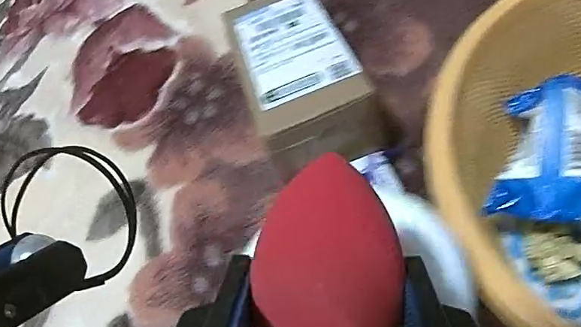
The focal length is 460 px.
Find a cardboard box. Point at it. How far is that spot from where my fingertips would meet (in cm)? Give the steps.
Where the fingertips would meet: at (325, 290), depth ≈ 12.9 cm
Cardboard box: at (312, 101), depth ≈ 32.5 cm
Ahead = object depth - fingertip depth = 32.5 - 12.9 = 19.6 cm
Right of the fingertips ≈ -0.8 cm
Down from the fingertips ≈ -7.9 cm
Straight-line distance = √(ahead² + right² + down²) = √(19.6² + (-0.8)² + (-7.9)²) = 21.1 cm
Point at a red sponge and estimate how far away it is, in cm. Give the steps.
Pixel: (328, 267)
Opposite edges: (251, 268), (403, 274)
Apparent span = √((403 - 251)² + (274 - 268)²) = 152 px
True span ≈ 3.6 cm
Distance from the camera = focal length × true span / apparent span = 460 × 3.6 / 152 = 10.9 cm
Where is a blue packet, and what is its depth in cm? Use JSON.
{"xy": [554, 180], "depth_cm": 22.0}
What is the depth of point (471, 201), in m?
0.222
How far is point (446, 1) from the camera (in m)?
0.423
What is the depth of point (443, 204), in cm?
21.9
